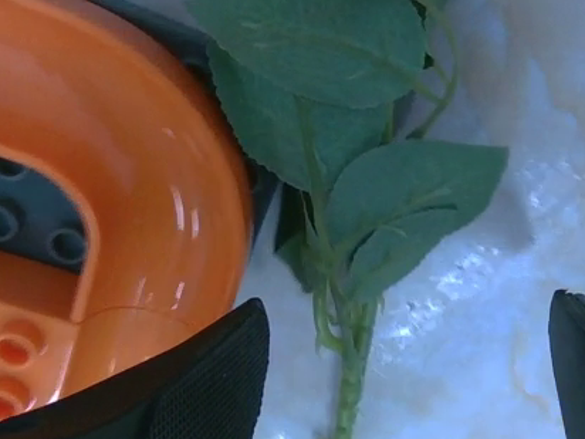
### Please compare the point at 159,438 and the point at 506,321 and say which is nearer to the camera. Tell me briefly.
The point at 159,438, I think.

### Find the depth of the point at 23,98. In meters, please. Round it. Answer in a sentence.
Its depth is about 0.13 m.

### Of the two, the point at 335,309 and the point at 327,27, which one is farther back? Answer in a sentence.
It's the point at 335,309.

### Compute the norm of the vector from the point at 23,98 to the point at 335,309. In meters, please. Round it. Tell me briefly.
Close to 0.08 m.

### From where this photo was taken, how far away is the point at 555,218? In meters, please. Round it. Tell me briefly.
Maybe 0.15 m.

### Could you work out the distance between the point at 555,218 and the point at 327,27? In meters, please. Round it. Answer in a sentence.
That's roughly 0.08 m.

### Distance of the point at 554,291 relative to the point at 159,438? In meters, please. Round it. Tell me briefly.
About 0.12 m.

### Distance of the point at 554,291 from the lens? In meters, please. Round it. Answer in a sentence.
That's 0.16 m.

